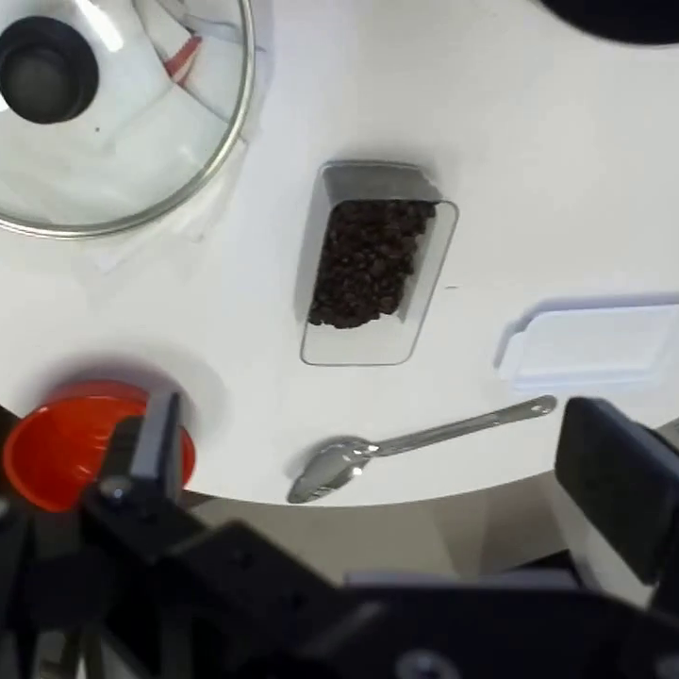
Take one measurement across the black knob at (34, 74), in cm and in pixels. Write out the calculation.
True size ≈ 5.7 cm
Edges: (0, 91), (90, 47)
Size in the image = √((90 − 0)² + (91 − 47)²) = 100 px
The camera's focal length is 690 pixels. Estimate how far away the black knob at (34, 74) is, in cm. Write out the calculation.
Depth = focal length × true size ÷ size in the image = 690 × 5.7 ÷ 100 = 39.3 cm
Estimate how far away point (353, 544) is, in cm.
148.2
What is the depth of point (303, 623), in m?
0.08
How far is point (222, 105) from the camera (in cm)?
45.7
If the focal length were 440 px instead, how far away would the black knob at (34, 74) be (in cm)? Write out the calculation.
Depth = focal length × true size ÷ size in the image = 440 × 5.7 ÷ 100 = 25.1 cm
